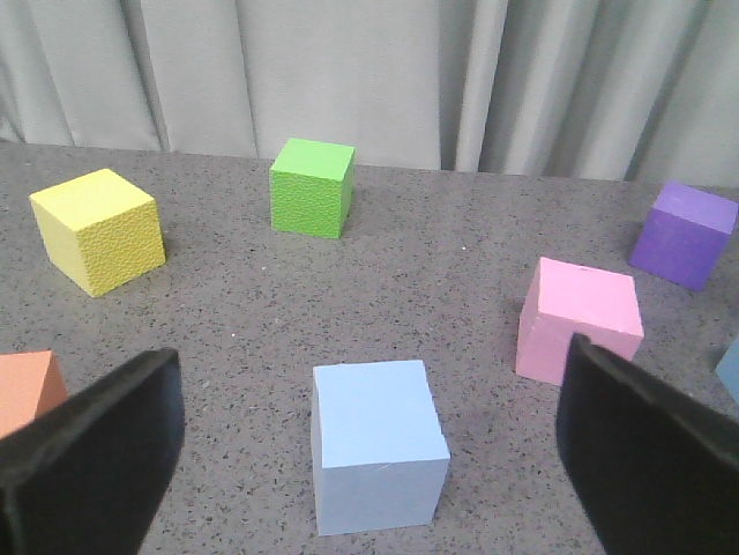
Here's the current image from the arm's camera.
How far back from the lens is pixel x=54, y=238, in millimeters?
about 404 millimeters

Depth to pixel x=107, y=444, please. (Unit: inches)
about 3.0 inches

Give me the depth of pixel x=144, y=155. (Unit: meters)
about 0.578 meters

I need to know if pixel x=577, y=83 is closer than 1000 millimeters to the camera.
yes

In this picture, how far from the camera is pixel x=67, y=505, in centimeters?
about 6.7 centimeters

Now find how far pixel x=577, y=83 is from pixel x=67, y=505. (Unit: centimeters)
about 64.5 centimeters

